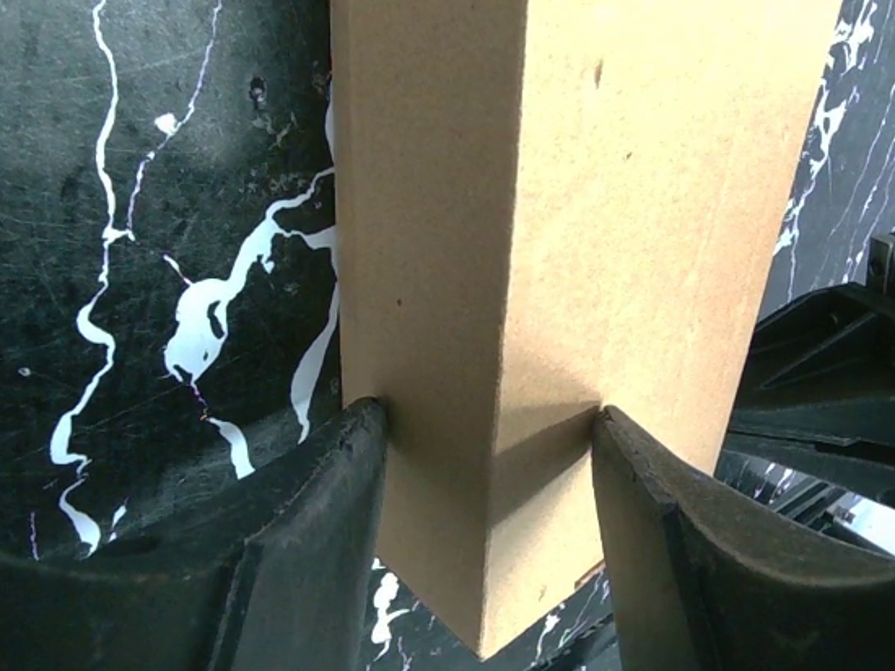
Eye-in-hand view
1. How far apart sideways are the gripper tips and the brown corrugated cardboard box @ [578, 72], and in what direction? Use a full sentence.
Lining my fingers up with the brown corrugated cardboard box @ [578, 72] takes a sideways move of 1.4 cm right.
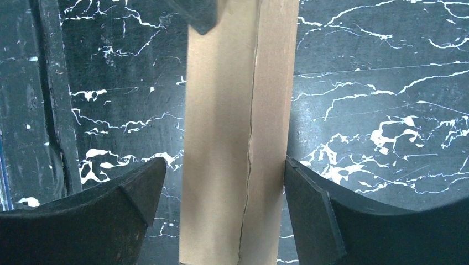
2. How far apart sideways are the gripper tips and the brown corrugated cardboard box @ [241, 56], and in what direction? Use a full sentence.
Lining my fingers up with the brown corrugated cardboard box @ [241, 56] takes a sideways move of 1.2 cm right.
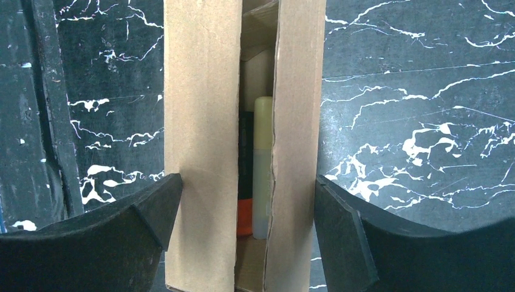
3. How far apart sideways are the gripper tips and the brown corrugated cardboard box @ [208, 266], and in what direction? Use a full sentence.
Lining my fingers up with the brown corrugated cardboard box @ [208, 266] takes a sideways move of 2.0 cm left.
